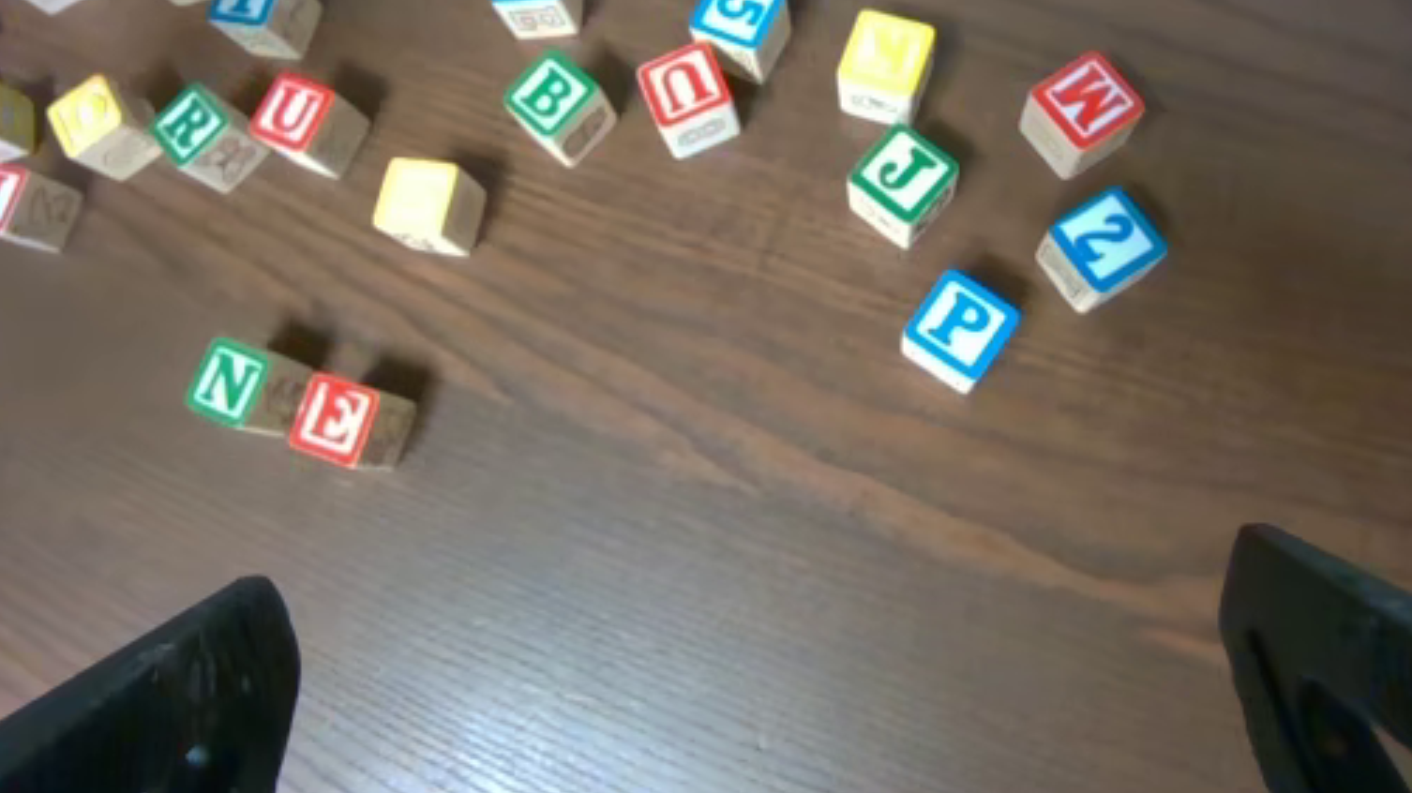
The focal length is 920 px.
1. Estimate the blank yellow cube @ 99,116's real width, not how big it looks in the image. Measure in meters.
about 0.037 m
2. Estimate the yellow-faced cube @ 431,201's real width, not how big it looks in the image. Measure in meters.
about 0.039 m
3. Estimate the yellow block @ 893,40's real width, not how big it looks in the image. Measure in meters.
about 0.030 m
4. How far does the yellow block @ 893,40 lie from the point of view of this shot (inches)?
about 13.6 in
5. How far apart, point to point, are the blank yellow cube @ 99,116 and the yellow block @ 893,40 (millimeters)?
about 344 mm
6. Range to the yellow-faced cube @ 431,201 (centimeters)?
about 36.1 cm
